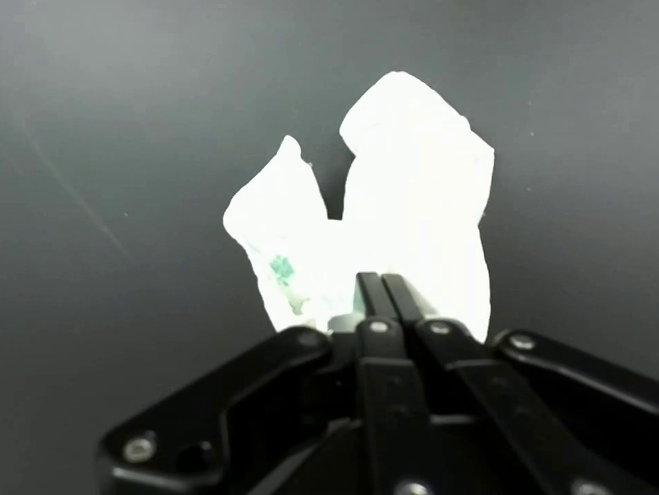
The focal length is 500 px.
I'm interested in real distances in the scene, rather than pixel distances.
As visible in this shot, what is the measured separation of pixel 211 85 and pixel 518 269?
227mm

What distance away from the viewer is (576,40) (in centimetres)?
29.5

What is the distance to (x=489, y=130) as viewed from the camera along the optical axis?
307 mm

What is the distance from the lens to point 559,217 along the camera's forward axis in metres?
0.307

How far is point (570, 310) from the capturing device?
312 mm

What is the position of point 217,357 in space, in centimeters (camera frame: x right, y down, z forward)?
(-7.9, 7.8, 35.2)

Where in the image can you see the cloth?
(412,172)

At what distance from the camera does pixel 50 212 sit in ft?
1.179

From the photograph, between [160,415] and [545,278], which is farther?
[545,278]

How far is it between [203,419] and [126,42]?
12.63 inches

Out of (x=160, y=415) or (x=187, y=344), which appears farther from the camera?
(x=187, y=344)

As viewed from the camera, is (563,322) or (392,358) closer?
(392,358)

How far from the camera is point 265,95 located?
0.325 m

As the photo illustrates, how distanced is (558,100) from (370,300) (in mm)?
217

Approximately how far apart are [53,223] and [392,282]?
0.302 meters

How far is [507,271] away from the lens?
0.315 meters

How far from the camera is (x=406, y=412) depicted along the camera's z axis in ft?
0.295

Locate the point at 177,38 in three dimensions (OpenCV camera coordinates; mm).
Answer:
(-102, -140, 330)
